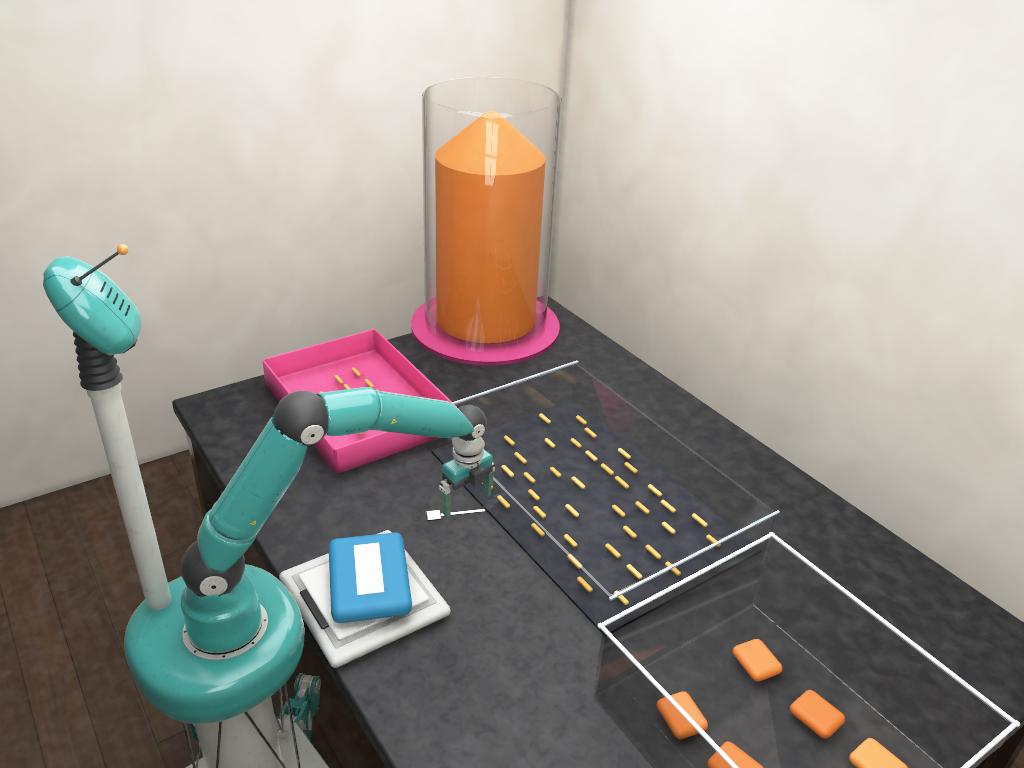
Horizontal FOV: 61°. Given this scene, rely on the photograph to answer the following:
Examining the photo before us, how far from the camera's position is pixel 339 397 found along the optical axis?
163.6cm

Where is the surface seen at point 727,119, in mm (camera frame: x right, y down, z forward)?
(784, -962, 3146)

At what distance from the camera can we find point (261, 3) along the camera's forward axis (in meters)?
2.98

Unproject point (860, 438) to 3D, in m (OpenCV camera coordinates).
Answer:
(1.229, 0.192, 3.050)

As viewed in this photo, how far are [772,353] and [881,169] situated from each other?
82.4 centimetres

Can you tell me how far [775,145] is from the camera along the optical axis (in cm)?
300.2

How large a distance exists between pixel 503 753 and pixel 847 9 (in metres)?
2.33

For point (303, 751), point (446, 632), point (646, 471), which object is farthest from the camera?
point (646, 471)

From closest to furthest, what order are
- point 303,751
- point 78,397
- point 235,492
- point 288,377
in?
point 235,492 → point 303,751 → point 288,377 → point 78,397

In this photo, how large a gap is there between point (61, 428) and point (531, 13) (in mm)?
2505

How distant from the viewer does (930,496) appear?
113.29 inches

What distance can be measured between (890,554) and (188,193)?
8.550ft

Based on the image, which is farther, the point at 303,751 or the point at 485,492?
the point at 303,751

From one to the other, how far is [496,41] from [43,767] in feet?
9.90

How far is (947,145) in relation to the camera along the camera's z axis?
2.50m

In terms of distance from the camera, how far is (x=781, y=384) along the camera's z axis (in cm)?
328.8

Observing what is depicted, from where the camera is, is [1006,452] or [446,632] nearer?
[446,632]

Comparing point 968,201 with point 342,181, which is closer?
point 968,201

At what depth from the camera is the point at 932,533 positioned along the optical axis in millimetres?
2912

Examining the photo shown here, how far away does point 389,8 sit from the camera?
3248 millimetres

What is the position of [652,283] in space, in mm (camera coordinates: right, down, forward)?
(608, -435, 3744)

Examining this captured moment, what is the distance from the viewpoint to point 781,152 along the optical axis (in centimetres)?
298.9

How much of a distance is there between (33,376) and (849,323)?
114.51 inches
